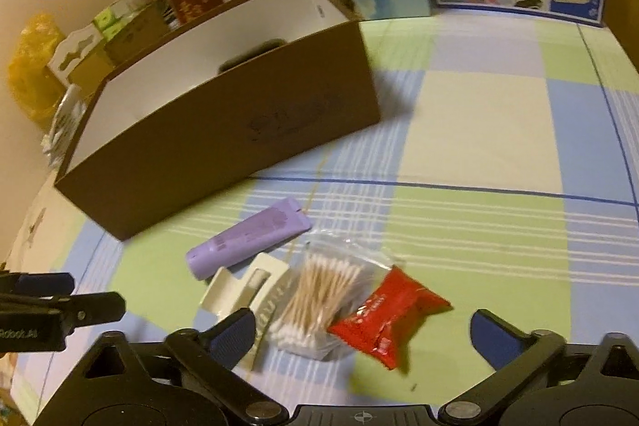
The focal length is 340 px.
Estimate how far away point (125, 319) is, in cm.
27.7
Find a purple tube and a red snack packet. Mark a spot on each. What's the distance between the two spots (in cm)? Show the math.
Purple tube: pixel (284, 220), depth ≈ 29.0 cm
Red snack packet: pixel (395, 310), depth ≈ 20.8 cm
Difference across the image ≈ 10.6 cm
Depth difference = 29.0 - 20.8 = 8.2 cm
Total distance = √(difference across the image² + depth difference²) = √(10.6² + 8.2²) = 13.4 cm
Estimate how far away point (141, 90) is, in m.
0.42
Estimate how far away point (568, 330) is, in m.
0.20
